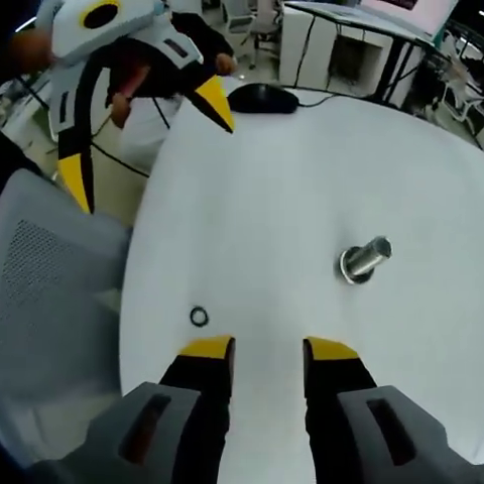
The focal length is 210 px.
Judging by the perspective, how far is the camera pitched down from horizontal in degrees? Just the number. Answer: 68
